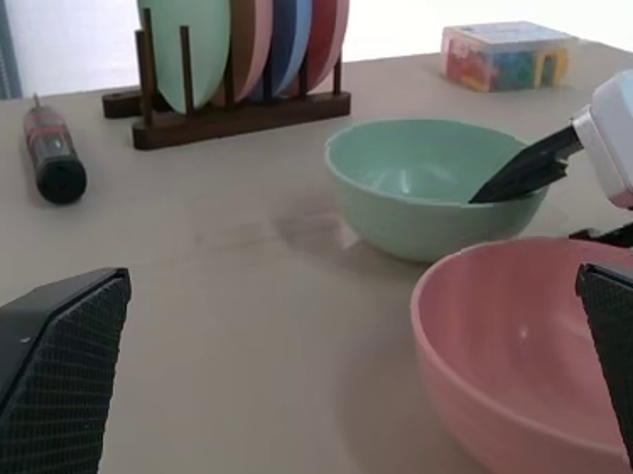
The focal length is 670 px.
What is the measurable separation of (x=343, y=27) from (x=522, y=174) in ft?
1.047

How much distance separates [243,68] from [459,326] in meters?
0.338

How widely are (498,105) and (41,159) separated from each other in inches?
18.38

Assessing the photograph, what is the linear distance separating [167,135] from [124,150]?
0.044 meters

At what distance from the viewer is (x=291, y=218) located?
0.467 m

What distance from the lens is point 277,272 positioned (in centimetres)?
40.0

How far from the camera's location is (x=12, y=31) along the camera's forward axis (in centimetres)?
84.8

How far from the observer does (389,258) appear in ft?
1.349

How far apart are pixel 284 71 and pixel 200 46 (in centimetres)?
7.9

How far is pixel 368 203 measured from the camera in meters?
0.376

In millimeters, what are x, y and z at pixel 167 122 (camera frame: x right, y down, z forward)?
(-130, -101, 580)

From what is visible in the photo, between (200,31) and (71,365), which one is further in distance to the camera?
(200,31)

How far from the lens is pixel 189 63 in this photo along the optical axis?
0.540 m

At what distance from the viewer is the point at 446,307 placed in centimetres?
29.2

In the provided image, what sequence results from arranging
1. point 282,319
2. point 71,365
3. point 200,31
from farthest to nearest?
point 200,31 > point 282,319 > point 71,365

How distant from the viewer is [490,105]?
0.710m

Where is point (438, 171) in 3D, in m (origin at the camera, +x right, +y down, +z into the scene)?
(0.087, -0.047, 0.481)

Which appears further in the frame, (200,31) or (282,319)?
(200,31)

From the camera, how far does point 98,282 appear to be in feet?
0.311

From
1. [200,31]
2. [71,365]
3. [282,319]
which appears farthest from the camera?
[200,31]

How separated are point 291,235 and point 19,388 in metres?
0.377

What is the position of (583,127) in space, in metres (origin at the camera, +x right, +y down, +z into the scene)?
(0.119, -0.049, 0.300)

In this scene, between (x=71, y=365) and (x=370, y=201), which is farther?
(x=370, y=201)
